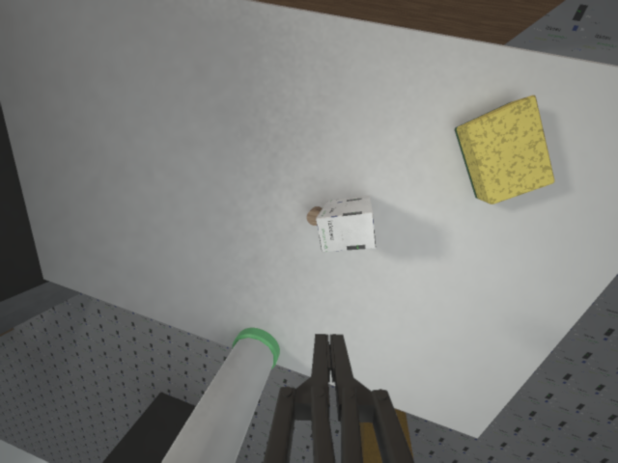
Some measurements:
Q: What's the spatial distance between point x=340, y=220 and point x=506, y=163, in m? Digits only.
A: 0.180
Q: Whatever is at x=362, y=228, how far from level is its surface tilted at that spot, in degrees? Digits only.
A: 0
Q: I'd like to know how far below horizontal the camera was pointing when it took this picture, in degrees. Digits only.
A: 67
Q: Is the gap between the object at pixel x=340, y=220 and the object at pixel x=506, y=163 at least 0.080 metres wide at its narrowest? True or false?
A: true
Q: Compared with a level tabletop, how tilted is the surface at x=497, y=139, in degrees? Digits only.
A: 0
